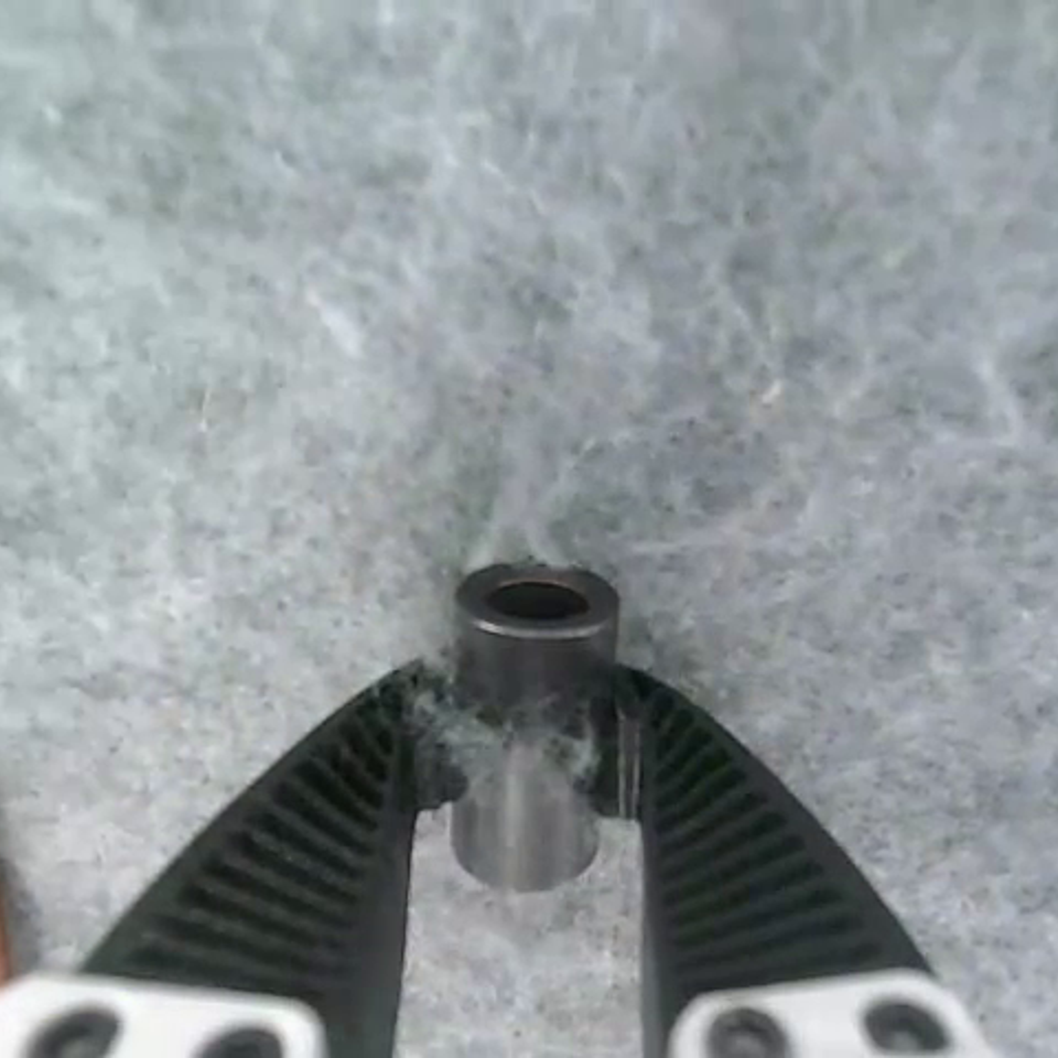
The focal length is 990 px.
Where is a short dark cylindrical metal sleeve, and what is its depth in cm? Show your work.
Location: (536, 627)
Opposite edges: (525, 890), (539, 566)
Span in the image = sqrt((539 - 525)^2 + (890 - 566)^2) = 324 px
Real span ≈ 3.5 cm
Distance from the camera = focal length * real span / span in the image = 990 * 3.5 / 324 = 10.7 cm
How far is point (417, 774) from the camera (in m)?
0.107
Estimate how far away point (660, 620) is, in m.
0.117
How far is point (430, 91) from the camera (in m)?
0.097
